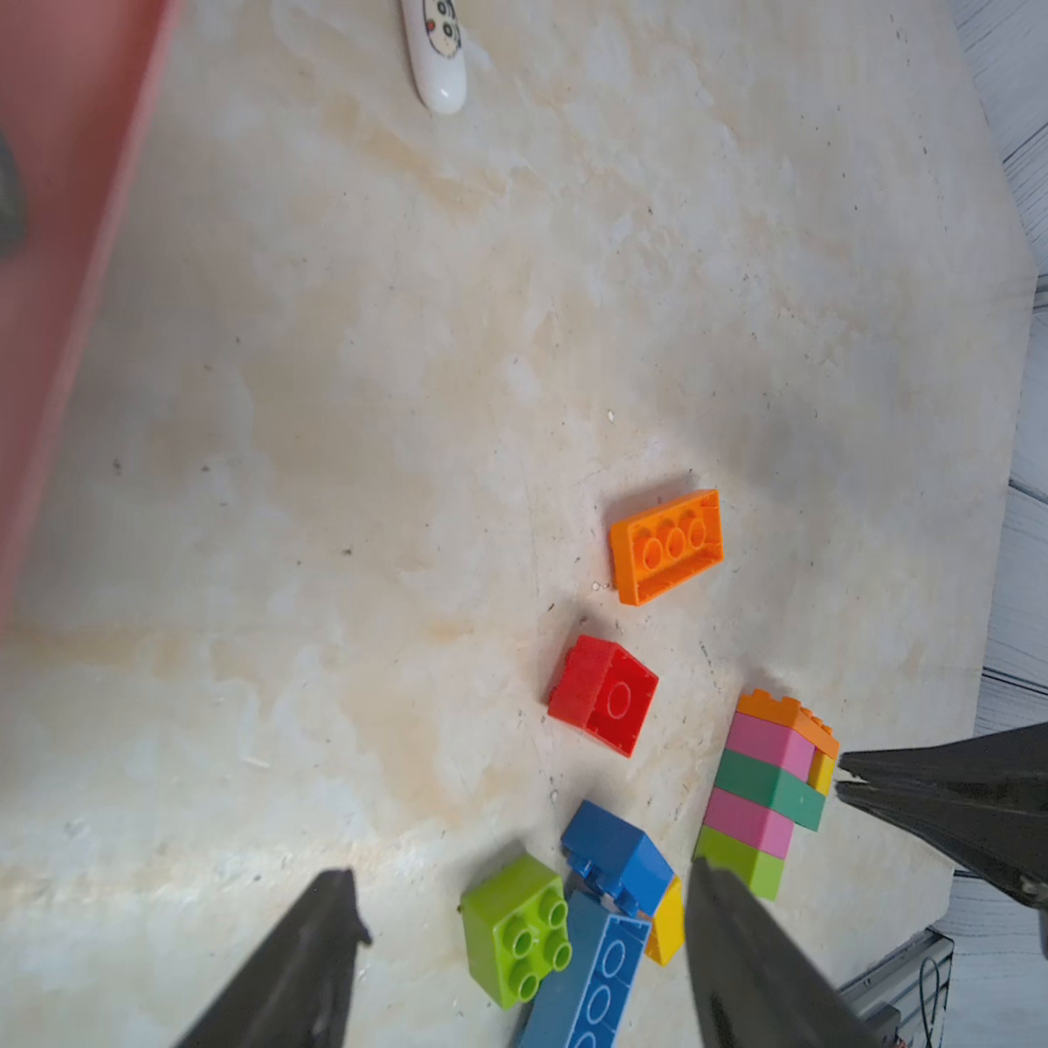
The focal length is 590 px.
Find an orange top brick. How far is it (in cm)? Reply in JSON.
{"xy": [666, 543], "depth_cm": 24.4}
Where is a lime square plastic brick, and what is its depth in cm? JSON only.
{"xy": [515, 911], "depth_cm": 19.6}
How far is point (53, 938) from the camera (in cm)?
13.0
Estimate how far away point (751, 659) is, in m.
0.319
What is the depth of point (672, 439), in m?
0.261
